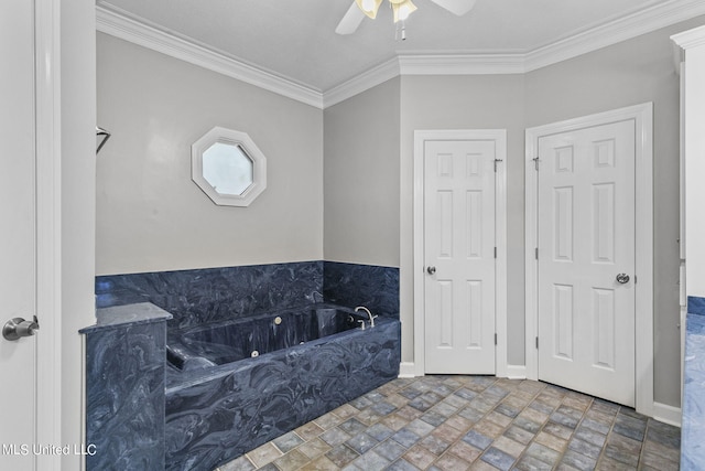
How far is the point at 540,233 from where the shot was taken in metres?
2.71

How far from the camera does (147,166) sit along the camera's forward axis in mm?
2488

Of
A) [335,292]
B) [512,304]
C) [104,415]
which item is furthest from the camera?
[335,292]

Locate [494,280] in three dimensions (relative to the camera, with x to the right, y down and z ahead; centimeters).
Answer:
(123, 39, 283)

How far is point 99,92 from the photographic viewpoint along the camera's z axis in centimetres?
227

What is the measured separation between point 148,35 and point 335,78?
1.61 meters

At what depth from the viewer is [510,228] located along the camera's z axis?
2.82m

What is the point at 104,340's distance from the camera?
53.7 inches

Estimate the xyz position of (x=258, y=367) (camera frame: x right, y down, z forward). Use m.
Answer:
(-0.56, 0.78, 1.92)

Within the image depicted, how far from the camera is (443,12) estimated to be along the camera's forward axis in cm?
228

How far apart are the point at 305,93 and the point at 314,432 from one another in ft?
10.3

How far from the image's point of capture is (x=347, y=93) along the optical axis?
11.2 ft

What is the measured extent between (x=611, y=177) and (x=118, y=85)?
3.63 m

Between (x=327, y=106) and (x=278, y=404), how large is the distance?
9.78ft

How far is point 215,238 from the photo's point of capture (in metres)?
2.86

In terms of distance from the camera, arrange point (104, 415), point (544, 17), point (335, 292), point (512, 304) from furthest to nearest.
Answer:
1. point (335, 292)
2. point (512, 304)
3. point (544, 17)
4. point (104, 415)

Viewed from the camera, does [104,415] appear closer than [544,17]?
Yes

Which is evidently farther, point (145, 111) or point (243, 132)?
point (243, 132)

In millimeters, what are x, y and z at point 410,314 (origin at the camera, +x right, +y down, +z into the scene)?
(517, 709, 2916)

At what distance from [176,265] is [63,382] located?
1.45 meters

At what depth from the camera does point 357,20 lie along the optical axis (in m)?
1.96

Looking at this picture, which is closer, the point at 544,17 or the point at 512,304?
the point at 544,17

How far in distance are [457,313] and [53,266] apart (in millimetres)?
2692
